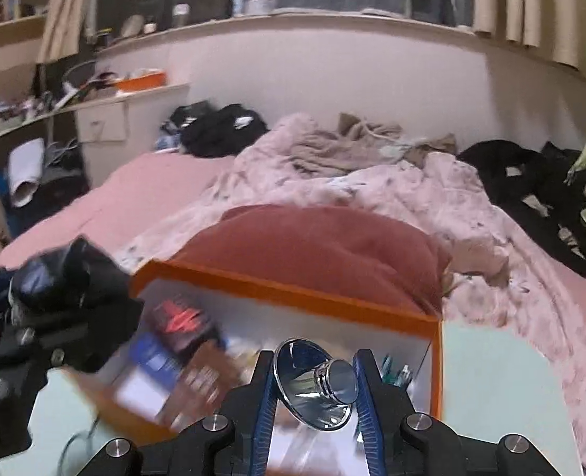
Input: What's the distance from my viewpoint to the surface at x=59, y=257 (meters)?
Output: 0.09 m from the camera.
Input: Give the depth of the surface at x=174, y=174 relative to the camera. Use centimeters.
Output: About 102 cm from the camera.
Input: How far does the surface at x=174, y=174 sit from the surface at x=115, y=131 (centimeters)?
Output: About 49 cm.
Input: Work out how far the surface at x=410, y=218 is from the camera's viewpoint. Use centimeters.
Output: It's roughly 54 cm from the lens.
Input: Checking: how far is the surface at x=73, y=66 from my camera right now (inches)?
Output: Maybe 55 in.
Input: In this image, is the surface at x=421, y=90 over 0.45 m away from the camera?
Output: yes
